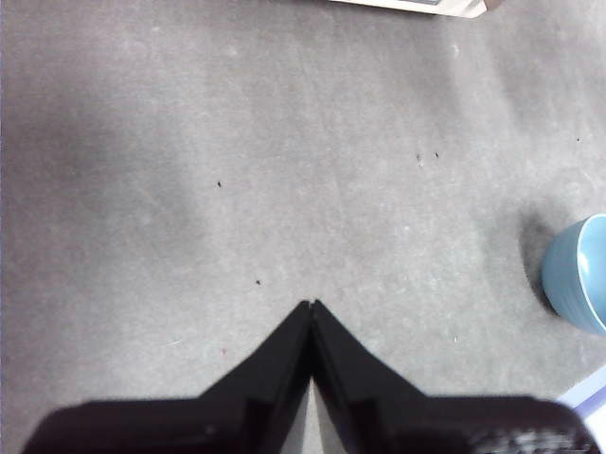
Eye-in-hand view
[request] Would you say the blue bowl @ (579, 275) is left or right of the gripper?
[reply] right
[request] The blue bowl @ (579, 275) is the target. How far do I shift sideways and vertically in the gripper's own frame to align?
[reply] 23.3 cm to the right / 10.0 cm down
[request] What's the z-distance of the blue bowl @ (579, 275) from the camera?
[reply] 37.5 cm
